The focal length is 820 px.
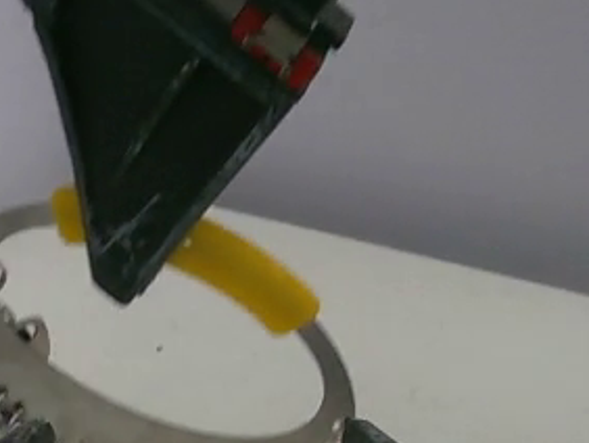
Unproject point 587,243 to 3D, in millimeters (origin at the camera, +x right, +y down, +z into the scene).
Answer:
(235, 20, 695)

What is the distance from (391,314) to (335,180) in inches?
7.86

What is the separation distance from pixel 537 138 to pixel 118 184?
528 mm

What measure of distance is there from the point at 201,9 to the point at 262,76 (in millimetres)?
19

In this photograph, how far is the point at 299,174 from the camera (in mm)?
814

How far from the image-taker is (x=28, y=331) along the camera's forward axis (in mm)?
248

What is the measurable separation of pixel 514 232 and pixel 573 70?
0.462ft

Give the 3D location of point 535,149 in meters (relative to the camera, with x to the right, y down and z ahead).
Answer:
(0.189, -0.054, 0.688)

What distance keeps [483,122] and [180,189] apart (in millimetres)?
527

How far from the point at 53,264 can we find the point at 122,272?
514mm

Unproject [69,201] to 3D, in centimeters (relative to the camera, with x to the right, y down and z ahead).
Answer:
(-6.2, -0.5, 22.3)

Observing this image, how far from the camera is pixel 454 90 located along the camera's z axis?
27.73 inches

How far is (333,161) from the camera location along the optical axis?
31.00 inches

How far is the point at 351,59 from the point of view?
0.739 m

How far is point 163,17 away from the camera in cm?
18.3

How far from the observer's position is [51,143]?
0.849 metres

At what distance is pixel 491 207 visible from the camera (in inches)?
28.52

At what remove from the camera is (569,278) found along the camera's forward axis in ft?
2.338
